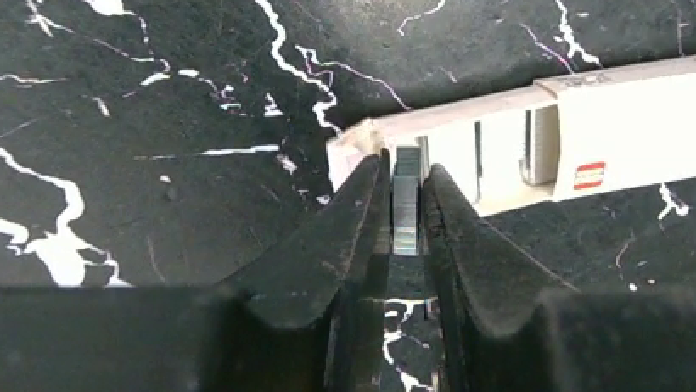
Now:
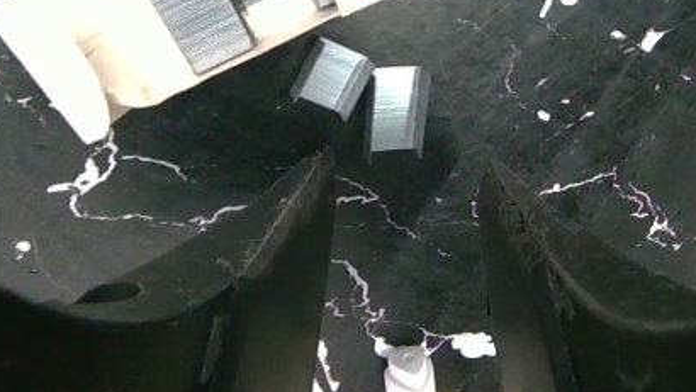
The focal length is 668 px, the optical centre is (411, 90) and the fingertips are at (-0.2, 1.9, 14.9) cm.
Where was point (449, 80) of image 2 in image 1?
[580, 247]
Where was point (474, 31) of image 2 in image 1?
[610, 217]
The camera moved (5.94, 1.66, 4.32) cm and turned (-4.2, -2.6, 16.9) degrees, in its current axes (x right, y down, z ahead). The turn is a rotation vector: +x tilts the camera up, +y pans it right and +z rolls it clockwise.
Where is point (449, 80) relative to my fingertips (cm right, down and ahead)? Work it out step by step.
Match in image 1: (580, 247)
Lens distortion: small
Without the rotation = (580, 247) rotated by (4.2, 2.6, -16.9) degrees = (642, 138)
Parallax in x = 642 - 449 = 193 px
Pixels from centre = 642 - 411 = 231 px
Depth = (focal length * move right - pixels from centre * move ahead) / parallax = (668 * 5.94 - 231 * 4.32) / 193 = (3967.92 - 997.92) / 193 = 2970 / 193 = 15.4 cm
Right of the camera = (x - centre x) * depth / focal length = (449 - 411) * 15.4 / 668 = 0.9 cm
Down from the camera = (y - centre y) * depth / focal length = (80 - 90) * 15.4 / 668 = -0.2 cm
From the fingertips = (right, down, depth) - fingertips = (0.9, -0.2, 15.4) - (-0.2, 1.9, 14.9) = (1.1, -2.1, 0.5) cm
Between the fingers? no
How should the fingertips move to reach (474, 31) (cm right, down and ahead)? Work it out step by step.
Match in image 1: (610, 217)
Lens distortion: small
Without the rotation = (610, 217) rotated by (4.2, 2.6, -16.9) degrees = (663, 101)
Parallax in x = 663 - 474 = 189 px
Pixels from centre = 663 - 411 = 252 px
Depth = (focal length * move right - pixels from centre * move ahead) / parallax = (668 * 5.94 - 252 * 4.32) / 189 = (3967.92 - 1088.64) / 189 = 2879.28 / 189 = 15.2 cm
Right of the camera = (x - centre x) * depth / focal length = (474 - 411) * 15.2 / 668 = 1.4 cm
Down from the camera = (y - centre y) * depth / focal length = (31 - 90) * 15.2 / 668 = -1.3 cm
From the fingertips = (right, down, depth) - fingertips = (1.4, -1.3, 15.2) - (-0.2, 1.9, 14.9) = (1.6, -3.2, 0.3) cm
Between the fingers? no
